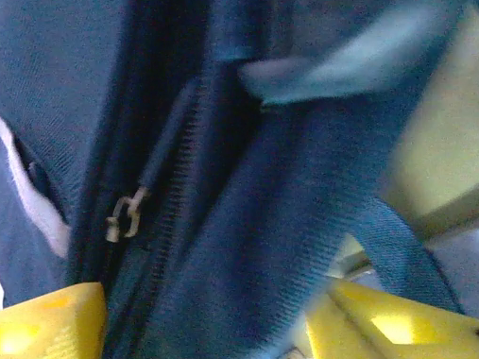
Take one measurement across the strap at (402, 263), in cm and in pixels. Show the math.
Physical span ≈ 1.8 cm
Edge pixels: (379, 277), (426, 250)
Apparent span = sqrt((426 - 379)^2 + (277 - 250)^2) = 54 px
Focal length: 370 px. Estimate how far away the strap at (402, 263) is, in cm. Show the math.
Depth = focal length * physical span / apparent span = 370 * 1.8 / 54 = 12.3 cm
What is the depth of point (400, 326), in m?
0.071
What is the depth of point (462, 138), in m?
0.117
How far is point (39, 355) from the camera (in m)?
0.061
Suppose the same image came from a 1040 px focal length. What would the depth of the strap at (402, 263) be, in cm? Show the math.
Depth = focal length * physical span / apparent span = 1040 * 1.8 / 54 = 34.7 cm
